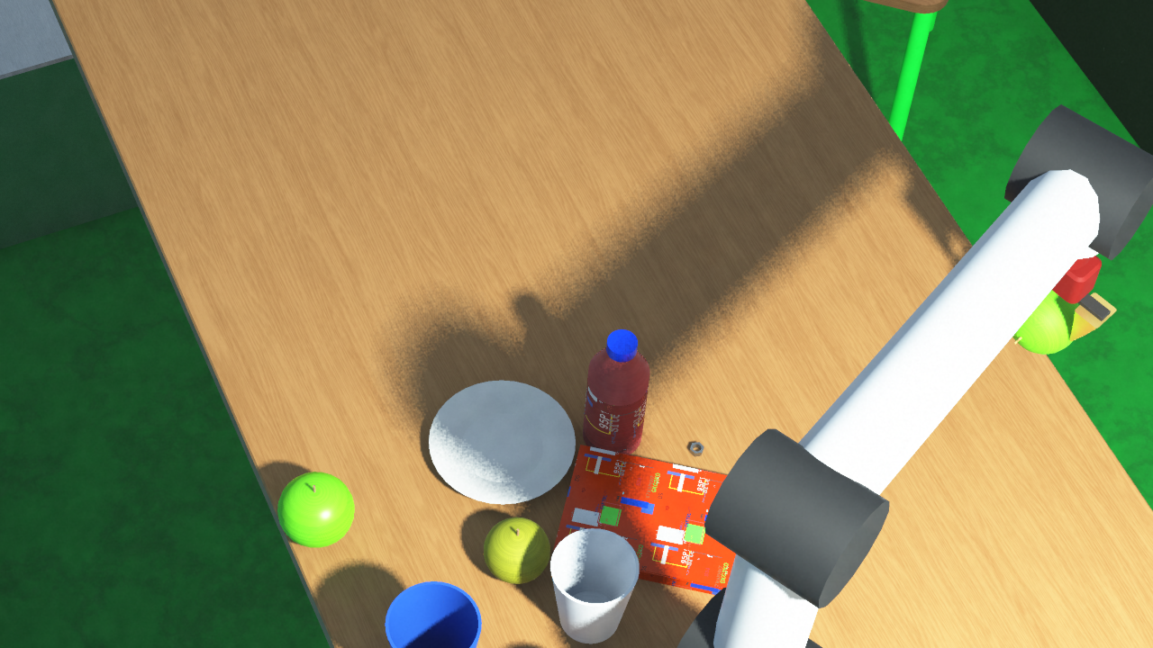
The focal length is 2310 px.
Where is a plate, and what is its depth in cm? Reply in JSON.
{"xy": [502, 442], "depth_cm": 236.5}
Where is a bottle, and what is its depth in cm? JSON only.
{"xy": [616, 395], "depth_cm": 227.0}
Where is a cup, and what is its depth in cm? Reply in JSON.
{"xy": [593, 580], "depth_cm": 225.6}
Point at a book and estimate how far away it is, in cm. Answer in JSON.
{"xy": [650, 516], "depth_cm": 230.8}
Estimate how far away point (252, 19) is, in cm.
269.0
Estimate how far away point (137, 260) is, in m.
3.59
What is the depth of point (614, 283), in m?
2.49
